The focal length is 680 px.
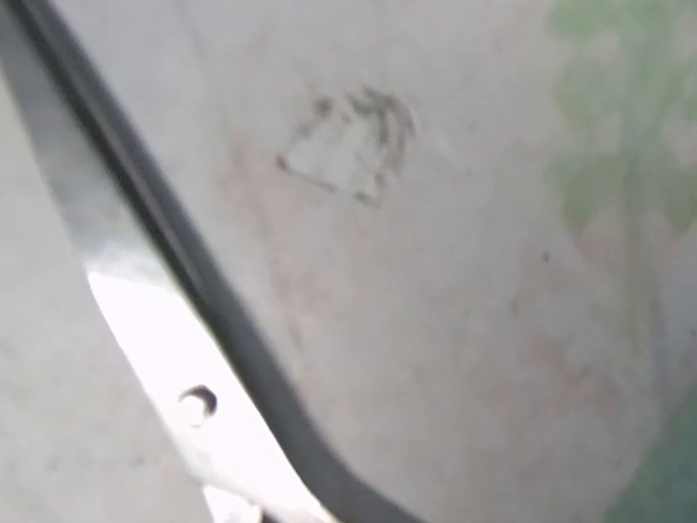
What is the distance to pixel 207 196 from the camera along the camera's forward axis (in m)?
0.08

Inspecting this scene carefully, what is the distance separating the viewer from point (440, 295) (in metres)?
0.07

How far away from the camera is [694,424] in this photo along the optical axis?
0.230ft

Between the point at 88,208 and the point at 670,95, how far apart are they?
5.9cm

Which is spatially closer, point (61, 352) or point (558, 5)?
point (558, 5)

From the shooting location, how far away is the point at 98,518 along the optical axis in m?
0.09

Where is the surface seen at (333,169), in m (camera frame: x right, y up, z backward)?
(-0.001, 0.008, -0.073)

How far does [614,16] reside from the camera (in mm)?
63

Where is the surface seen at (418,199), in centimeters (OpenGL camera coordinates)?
(0.8, 0.6, -7.2)

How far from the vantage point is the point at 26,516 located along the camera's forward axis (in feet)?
0.30

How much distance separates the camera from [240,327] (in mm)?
80

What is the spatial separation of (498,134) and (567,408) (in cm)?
3.0

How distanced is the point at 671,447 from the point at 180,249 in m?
0.06

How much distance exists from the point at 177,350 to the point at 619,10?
0.186 ft

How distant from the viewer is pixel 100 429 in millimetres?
88

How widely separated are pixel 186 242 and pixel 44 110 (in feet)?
0.05

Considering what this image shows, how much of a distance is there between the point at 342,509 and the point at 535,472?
0.077ft

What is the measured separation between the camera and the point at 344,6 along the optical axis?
0.07m

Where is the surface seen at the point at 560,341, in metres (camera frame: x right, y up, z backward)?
(0.023, -0.008, -0.072)
